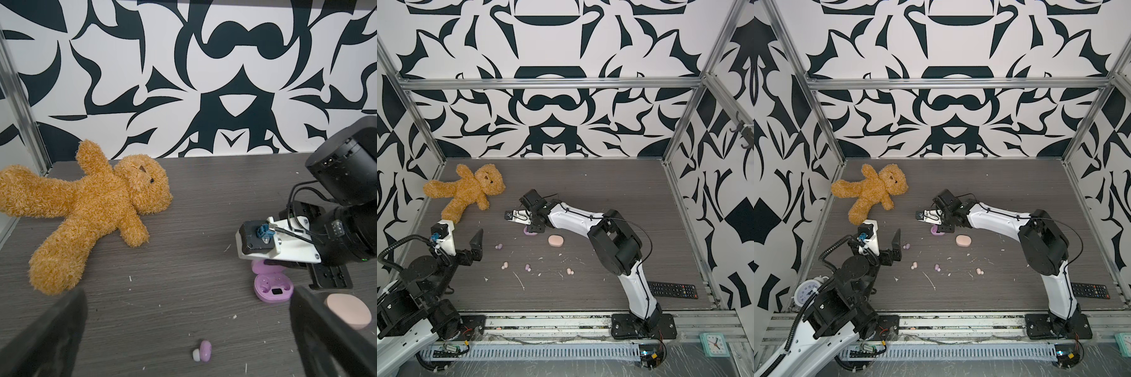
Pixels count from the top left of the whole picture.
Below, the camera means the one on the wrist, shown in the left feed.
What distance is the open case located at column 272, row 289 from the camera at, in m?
Approx. 0.334 m.

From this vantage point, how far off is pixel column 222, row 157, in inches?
Approx. 27.3 in.

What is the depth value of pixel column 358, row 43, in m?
Approx. 0.601 m.

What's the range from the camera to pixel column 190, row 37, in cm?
Approx. 53.1 cm.

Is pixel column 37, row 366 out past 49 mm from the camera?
Yes.

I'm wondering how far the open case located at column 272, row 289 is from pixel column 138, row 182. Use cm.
Approx. 29.1 cm.

